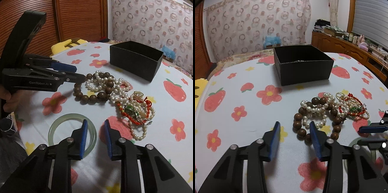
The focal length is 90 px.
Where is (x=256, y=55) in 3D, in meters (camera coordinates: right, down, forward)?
(-0.479, -0.556, 1.085)

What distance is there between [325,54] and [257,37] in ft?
6.47

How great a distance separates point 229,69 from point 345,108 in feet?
1.28

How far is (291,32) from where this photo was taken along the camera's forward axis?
1.71 metres

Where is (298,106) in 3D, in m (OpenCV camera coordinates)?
(0.012, 0.018, 0.168)

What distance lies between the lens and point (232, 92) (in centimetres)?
19.4

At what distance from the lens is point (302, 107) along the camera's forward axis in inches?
5.79

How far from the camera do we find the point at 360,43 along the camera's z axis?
3.051 feet

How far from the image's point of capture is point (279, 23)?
150.2cm

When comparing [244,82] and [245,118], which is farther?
[244,82]

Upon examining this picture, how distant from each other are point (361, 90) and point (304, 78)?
17.1cm

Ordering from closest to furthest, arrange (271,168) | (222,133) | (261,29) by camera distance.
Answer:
1. (271,168)
2. (222,133)
3. (261,29)

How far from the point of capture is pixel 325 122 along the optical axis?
5.51 inches

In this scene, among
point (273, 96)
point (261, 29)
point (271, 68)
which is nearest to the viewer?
point (273, 96)

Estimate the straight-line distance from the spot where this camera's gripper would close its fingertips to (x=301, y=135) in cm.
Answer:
1.9

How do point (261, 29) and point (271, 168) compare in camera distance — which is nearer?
point (271, 168)

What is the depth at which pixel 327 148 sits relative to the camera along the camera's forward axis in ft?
0.22

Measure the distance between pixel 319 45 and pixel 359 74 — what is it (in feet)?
6.28

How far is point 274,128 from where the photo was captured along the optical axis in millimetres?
103

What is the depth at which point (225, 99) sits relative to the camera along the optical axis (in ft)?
0.58

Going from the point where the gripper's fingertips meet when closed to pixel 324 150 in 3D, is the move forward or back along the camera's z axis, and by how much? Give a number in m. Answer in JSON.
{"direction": "back", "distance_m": 0.063}

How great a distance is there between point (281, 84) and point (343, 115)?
0.14 m

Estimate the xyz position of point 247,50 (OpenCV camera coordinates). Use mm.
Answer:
(-981, -1033, 1680)

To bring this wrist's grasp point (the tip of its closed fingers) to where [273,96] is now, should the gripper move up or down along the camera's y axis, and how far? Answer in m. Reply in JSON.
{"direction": "up", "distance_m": 0.042}

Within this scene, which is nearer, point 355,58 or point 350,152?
point 350,152

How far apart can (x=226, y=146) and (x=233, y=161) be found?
0.10 m

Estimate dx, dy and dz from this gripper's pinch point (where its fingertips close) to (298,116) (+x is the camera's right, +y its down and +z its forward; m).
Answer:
(0.005, -0.010, 0.012)
